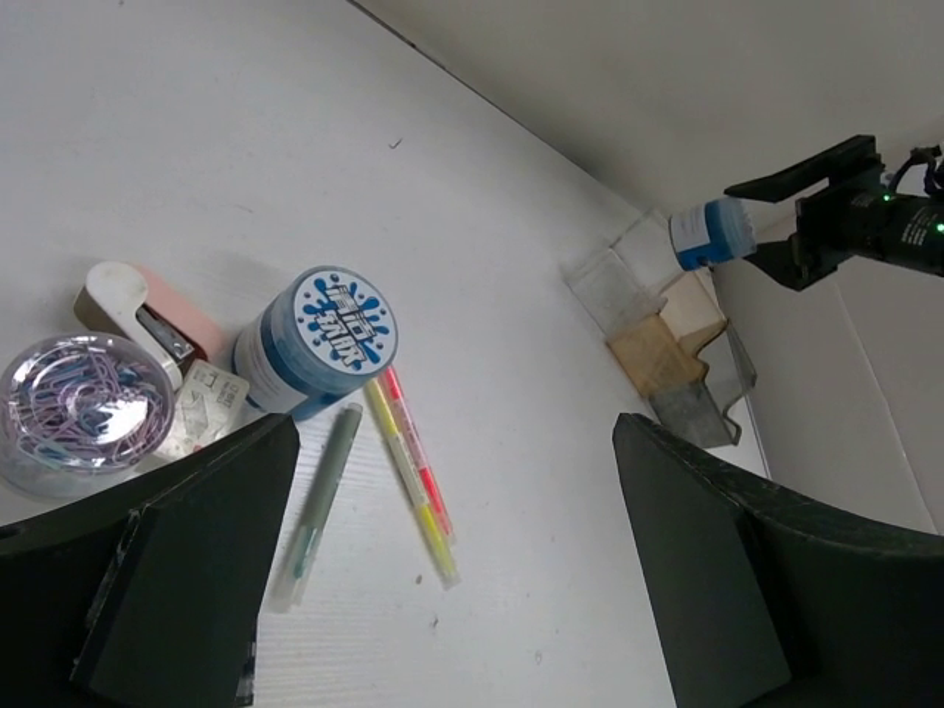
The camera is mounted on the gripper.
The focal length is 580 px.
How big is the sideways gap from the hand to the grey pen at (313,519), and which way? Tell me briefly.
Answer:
Probably 8.1cm left.
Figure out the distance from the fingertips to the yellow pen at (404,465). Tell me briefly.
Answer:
22.2cm away.
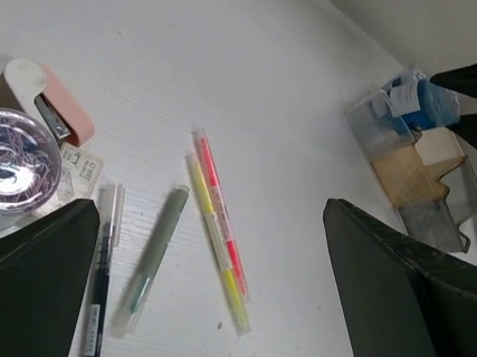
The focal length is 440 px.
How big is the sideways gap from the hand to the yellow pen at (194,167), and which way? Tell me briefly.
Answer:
Probably 2.0cm left.
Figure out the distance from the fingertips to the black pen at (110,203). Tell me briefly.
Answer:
17.1cm away.
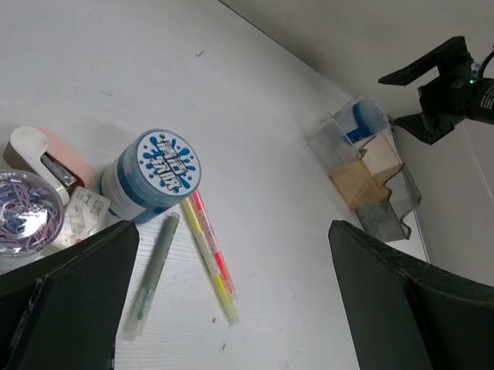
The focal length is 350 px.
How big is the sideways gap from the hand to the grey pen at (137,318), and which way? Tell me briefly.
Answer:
Probably 8.4cm left.
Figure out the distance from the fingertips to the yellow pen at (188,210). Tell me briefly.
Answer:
22.3cm away.
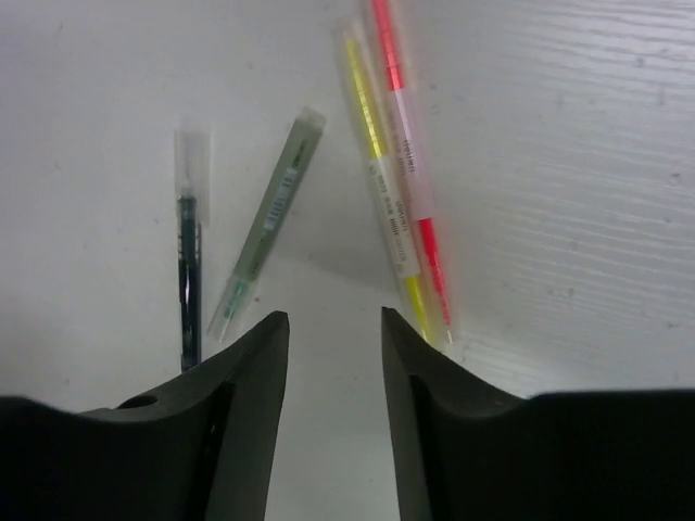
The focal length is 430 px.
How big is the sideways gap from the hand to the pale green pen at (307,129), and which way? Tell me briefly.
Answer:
Probably 1.1cm left.
